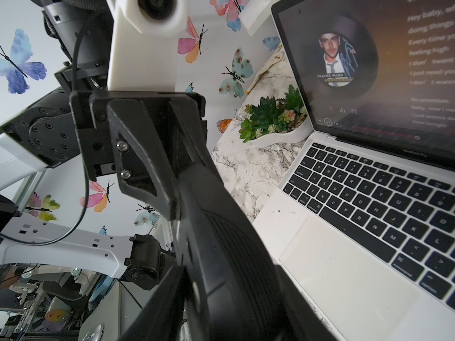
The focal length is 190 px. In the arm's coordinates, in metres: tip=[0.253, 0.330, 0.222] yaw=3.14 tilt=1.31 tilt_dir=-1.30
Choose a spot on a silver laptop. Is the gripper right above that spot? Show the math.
Silver laptop: pixel (361, 280)
Where the gripper would land: (366, 320)
Error right in the picture ≈ 0.011 m, after correcting for the viewing angle (in raw pixels, the point is left of the landing spot)
Error up in the picture ≈ 0.034 m
Picture right, in the arm's axes = (cos(yaw), sin(yaw)) = (cos(3.14), sin(3.14)) = (-1.000, 0.002)
Picture up, in the arm's axes = (-sin(yaw), cos(yaw)) = (-0.002, -1.000)
Move = error right × picture right + error up × picture up = 0.011 × (-1.000, 0.002) + 0.034 × (-0.002, -1.000) = (-0.011, -0.034) m
New position = tip + move = (0.253, 0.330) + (-0.011, -0.034) = (0.242, 0.296) m
Length of the move = √((-0.011)² + (-0.034)²) = 0.036 m
Lined up (within 0.02 m)? 0.036 ≥ 0.02, so no
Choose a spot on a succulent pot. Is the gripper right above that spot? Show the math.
Succulent pot: pixel (274, 121)
Where the gripper would land: (366, 320)
Error right in the picture ≈ -0.014 m
Error up in the picture ≈ 0.292 m
Picture right, in the arm's axes = (cos(yaw), sin(yaw)) = (cos(3.14), sin(3.14)) = (-1.000, 0.002)
Picture up, in the arm's axes = (-sin(yaw), cos(yaw)) = (-0.002, -1.000)
Move = error right × picture right + error up × picture up = -0.014 × (-1.000, 0.002) + 0.292 × (-0.002, -1.000) = (0.013, -0.292) m
New position = tip + move = (0.253, 0.330) + (0.013, -0.292) = (0.266, 0.038) m
Length of the move = √(0.013² + (-0.292)²) = 0.292 m
Lined up (within 0.02 m)? 0.292 ≥ 0.02, so no
